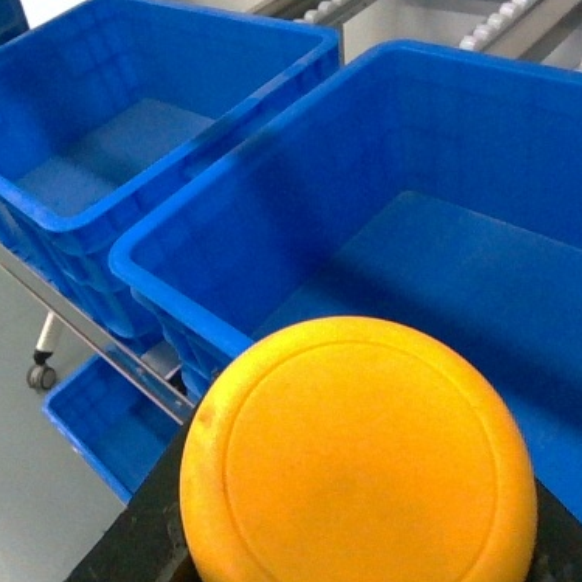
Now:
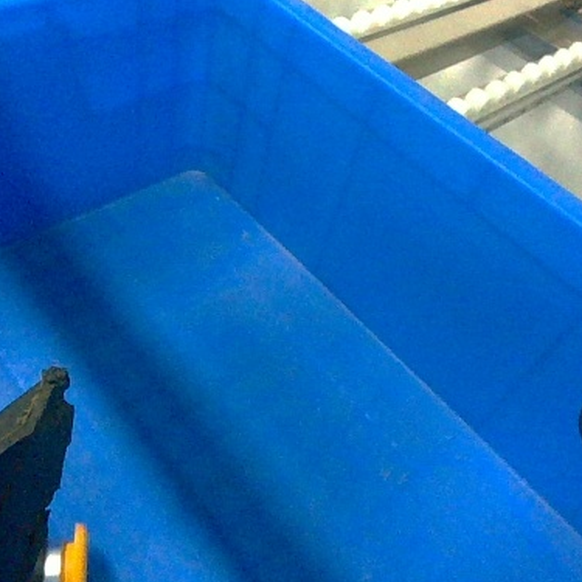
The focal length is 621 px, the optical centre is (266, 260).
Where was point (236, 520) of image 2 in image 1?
[544, 390]
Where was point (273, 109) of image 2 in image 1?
[458, 124]
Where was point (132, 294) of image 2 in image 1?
[404, 281]
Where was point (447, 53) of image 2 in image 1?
[548, 40]
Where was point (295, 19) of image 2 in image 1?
[459, 61]
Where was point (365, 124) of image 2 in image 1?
[532, 107]
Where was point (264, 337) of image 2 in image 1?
[508, 278]
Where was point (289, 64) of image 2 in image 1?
[462, 90]
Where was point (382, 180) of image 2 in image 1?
[557, 138]
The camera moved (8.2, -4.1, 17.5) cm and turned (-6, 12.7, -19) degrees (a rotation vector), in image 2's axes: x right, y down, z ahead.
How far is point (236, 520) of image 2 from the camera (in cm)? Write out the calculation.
In image 1: (544, 390)
Lens distortion: small
Without the rotation = (544, 390) rotated by (6, -12.7, 19) degrees = (348, 373)
Parallax in y = 373 - 520 = -147 px
Pixels from centre = 373 - 260 = 113 px
Depth = (focal length * move down - pixels from centre * move ahead) / parallax = (621 * (-4.1) - 113 * 17.5) / (-147) = (-2546.1 - 1977.5) / (-147) = -4523.6 / (-147) = 30.8 cm
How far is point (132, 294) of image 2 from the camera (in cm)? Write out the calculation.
In image 1: (404, 281)
Lens distortion: small
Without the rotation = (404, 281) rotated by (6, -12.7, 19) degrees = (263, 237)
Parallax in x = 263 - 132 = 131 px
Pixels from centre = 263 - 266 = -3 px
Depth = (focal length * move right - pixels from centre * move ahead) / parallax = (621 * 8.2 - (-3) * 17.5) / 131 = (5092.2 - (-52.5)) / 131 = 5144.7 / 131 = 39.3 cm
